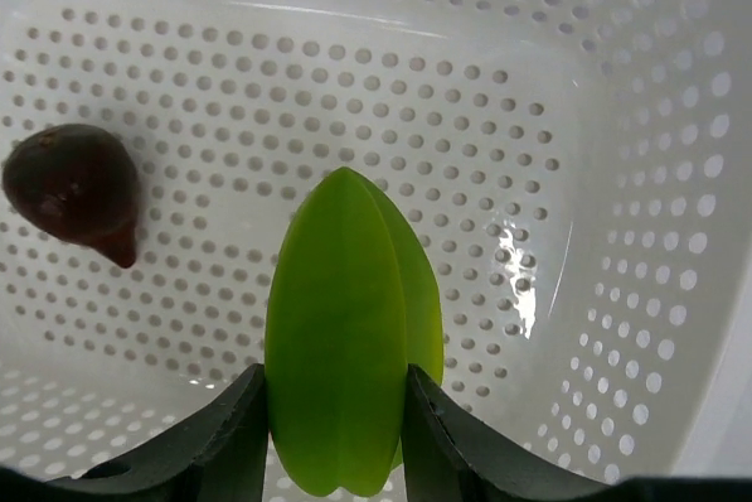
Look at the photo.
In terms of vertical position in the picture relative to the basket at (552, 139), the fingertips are further down.
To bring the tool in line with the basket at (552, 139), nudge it right.
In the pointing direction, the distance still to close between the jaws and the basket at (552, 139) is 11cm.
